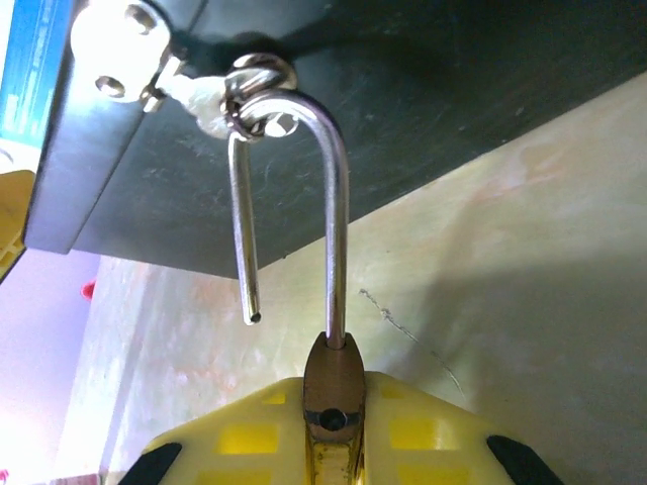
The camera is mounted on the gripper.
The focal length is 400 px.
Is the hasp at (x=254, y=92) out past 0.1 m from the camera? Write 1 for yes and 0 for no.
0
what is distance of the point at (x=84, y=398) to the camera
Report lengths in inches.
~16.8 in.
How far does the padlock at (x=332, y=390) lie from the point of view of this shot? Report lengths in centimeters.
~8.0 cm.
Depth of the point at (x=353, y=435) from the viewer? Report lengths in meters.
~0.076 m.
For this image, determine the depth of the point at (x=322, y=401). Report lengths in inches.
~3.1 in.
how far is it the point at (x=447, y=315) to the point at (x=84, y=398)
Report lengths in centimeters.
~46.8 cm.
